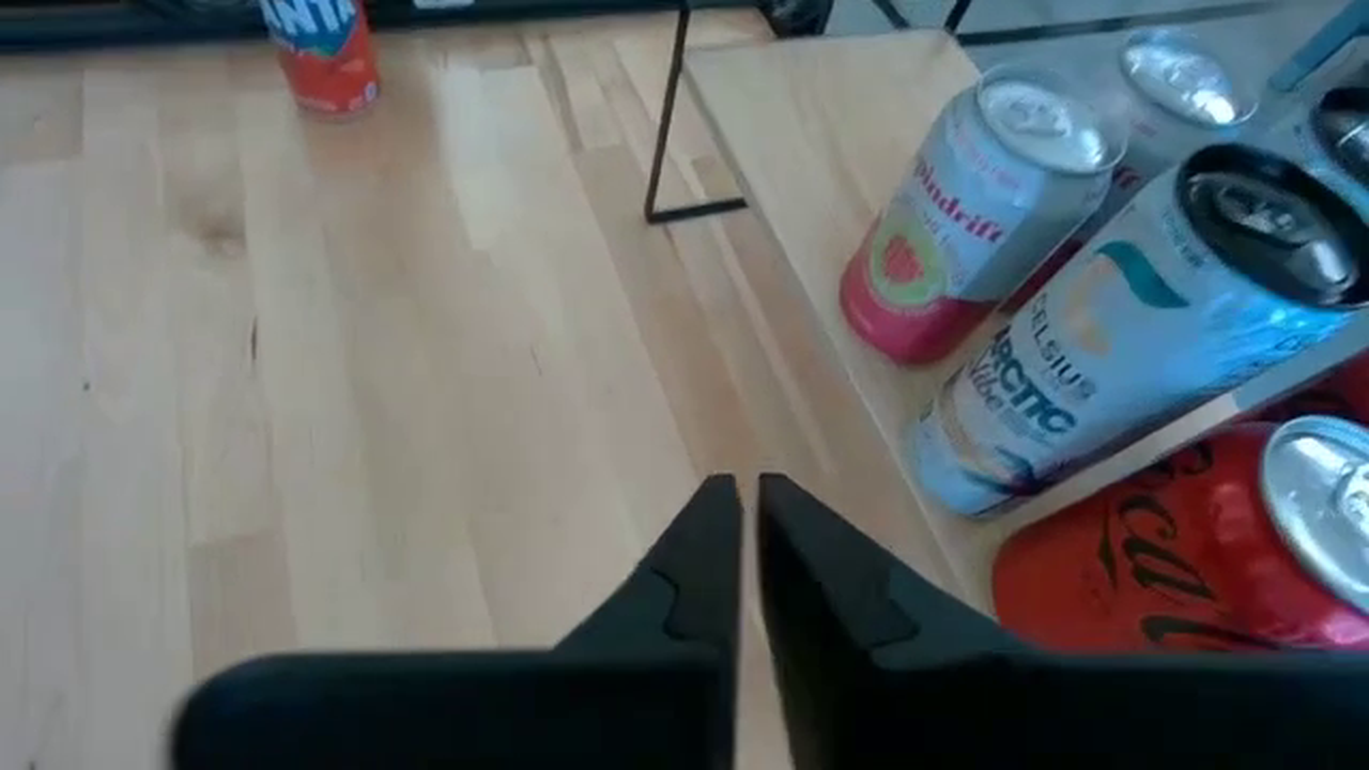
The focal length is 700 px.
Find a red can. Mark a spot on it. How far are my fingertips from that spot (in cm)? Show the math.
Where the fingertips would meet: at (752, 504), depth ≈ 10.9 cm
Red can: at (321, 33), depth ≈ 47.0 cm
Ahead = object depth - fingertip depth = 47.0 - 10.9 = 36.1 cm
Right of the fingertips ≈ -25.8 cm
Down from the fingertips ≈ -25.9 cm
Distance = √(ahead² + right² + down²) = √(36.1² + (-25.8)² + (-25.9)²) = 51.4 cm
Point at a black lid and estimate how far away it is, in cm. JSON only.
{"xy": [1280, 227], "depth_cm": 17.4}
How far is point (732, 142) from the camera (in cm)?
38.2
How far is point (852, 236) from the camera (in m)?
0.362
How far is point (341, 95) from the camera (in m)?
0.514
